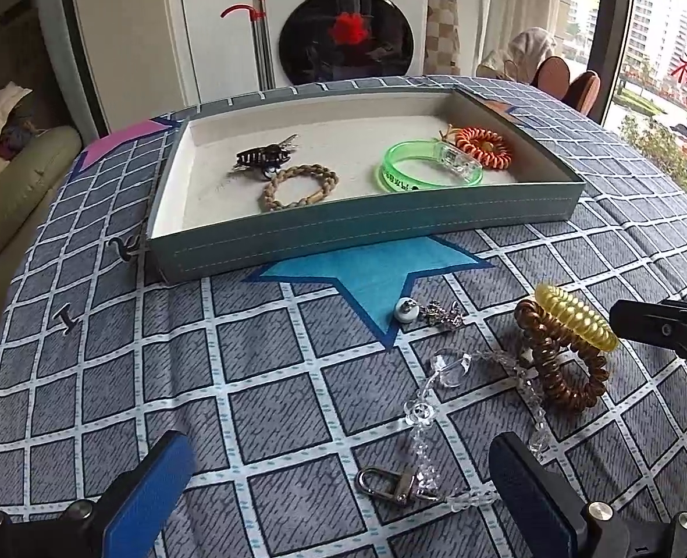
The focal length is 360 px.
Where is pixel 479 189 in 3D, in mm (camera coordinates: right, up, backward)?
(80, 55, -199)

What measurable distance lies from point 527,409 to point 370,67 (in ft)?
4.516

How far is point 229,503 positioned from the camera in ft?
0.371

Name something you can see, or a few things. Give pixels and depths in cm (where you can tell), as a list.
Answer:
- black hair clip (263, 156): 26.3 cm
- brown coil tie (559, 372)
- yellow coil tie (575, 316)
- green bangle (429, 165)
- clear bead chain (422, 449)
- braided bracelet (299, 187)

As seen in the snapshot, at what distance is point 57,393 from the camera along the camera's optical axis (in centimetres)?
14.8

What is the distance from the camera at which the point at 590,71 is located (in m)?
0.778

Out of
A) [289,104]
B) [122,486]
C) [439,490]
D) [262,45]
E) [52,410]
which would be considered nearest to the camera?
[122,486]

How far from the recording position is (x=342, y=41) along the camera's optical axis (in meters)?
1.107

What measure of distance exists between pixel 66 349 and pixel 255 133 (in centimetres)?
26.7

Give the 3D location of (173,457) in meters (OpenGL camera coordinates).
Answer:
(-0.050, -0.050, -0.087)

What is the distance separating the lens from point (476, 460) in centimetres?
12.4

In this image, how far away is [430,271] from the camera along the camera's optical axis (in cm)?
19.8

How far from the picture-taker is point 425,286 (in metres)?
0.191

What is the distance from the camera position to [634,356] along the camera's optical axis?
155 mm

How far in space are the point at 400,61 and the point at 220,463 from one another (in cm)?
145.3

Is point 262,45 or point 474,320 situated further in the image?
point 262,45

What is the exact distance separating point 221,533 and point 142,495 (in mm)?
57

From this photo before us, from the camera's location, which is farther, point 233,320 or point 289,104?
point 289,104
